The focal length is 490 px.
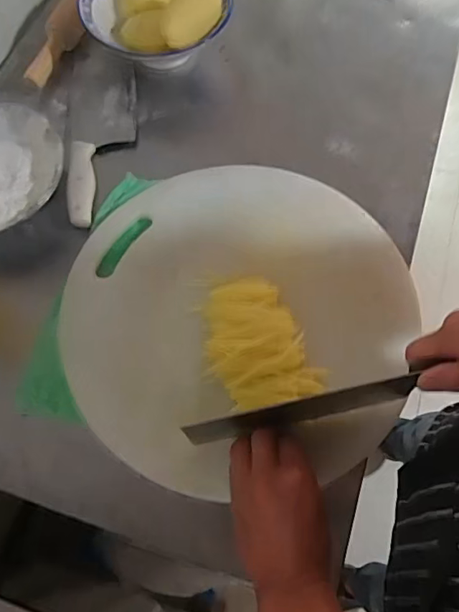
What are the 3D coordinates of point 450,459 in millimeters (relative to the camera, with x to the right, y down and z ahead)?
(197, 137, 435)

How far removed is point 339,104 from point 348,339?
34.9 centimetres

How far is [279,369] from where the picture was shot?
0.479 metres

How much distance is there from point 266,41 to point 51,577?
3.203ft

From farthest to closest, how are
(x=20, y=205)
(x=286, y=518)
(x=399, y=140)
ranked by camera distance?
(x=399, y=140) > (x=20, y=205) > (x=286, y=518)

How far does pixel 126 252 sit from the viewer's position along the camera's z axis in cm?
55.8

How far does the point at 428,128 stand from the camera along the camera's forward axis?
644mm

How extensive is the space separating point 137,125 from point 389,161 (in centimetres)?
32.6

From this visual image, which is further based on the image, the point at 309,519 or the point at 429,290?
the point at 429,290

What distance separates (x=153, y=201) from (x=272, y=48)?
0.311 m

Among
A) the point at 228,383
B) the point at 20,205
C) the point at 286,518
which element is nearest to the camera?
the point at 286,518

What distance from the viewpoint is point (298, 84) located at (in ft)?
2.250

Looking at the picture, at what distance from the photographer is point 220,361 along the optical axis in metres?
0.480

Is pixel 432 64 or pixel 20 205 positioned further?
pixel 432 64

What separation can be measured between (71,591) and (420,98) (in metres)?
0.969

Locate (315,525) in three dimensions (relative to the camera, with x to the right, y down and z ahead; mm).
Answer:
(64, 164, 366)

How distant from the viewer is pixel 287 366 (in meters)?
0.480

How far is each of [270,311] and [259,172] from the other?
0.611ft

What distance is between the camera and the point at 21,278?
2.298 ft

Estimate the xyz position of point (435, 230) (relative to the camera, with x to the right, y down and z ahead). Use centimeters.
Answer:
(71.3, -26.0, 168.8)

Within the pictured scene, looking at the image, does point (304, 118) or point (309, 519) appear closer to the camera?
point (309, 519)

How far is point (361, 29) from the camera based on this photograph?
708mm

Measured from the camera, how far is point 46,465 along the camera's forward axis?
1.558ft
